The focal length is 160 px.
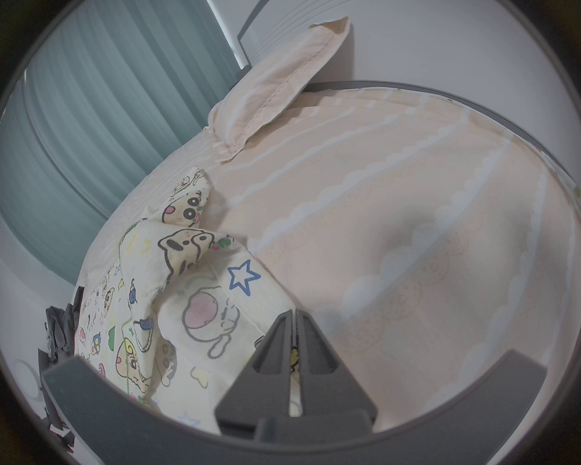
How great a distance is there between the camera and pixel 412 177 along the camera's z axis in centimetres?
11.4

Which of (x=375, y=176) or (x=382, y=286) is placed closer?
(x=382, y=286)

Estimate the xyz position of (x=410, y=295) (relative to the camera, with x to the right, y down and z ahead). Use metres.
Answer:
(0.067, 0.035, 0.071)

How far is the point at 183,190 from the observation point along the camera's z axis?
234mm

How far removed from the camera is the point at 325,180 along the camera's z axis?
14.4cm

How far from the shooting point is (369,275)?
8.5 cm

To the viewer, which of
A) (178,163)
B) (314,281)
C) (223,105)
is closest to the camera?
(314,281)

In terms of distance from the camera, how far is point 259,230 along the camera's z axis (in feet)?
0.442

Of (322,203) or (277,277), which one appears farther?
(322,203)

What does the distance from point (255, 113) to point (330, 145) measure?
0.195 m

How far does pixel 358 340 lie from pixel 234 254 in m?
0.097

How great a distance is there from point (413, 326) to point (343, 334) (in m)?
0.038

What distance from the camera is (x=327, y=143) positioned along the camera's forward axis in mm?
184

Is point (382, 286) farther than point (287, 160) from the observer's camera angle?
No

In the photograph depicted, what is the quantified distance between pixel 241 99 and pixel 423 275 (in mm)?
381

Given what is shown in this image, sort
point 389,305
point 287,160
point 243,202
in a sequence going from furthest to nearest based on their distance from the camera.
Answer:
point 287,160 > point 243,202 > point 389,305

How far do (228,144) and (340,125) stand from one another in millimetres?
218

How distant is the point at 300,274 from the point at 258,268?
0.092 feet

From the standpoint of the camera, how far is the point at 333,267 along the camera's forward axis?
0.096 meters

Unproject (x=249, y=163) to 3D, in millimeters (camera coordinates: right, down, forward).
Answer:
(-62, -106, 222)

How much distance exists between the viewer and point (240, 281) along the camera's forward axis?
9.7 centimetres

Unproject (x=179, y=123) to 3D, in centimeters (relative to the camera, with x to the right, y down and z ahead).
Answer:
(-87.6, -86.2, 91.6)

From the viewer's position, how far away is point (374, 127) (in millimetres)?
179
